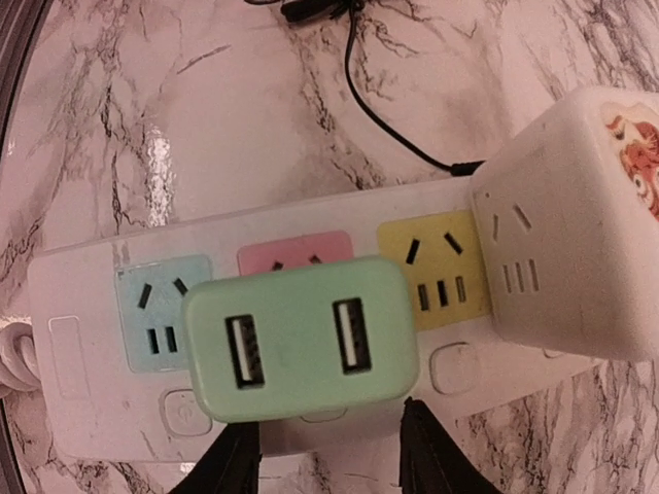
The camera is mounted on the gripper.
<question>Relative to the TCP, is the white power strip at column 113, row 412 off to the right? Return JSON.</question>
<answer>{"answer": false}</answer>
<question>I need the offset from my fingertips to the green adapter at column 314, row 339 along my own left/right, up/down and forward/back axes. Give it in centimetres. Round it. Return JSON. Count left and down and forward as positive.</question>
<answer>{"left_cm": 0, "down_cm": -5, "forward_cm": -2}</answer>
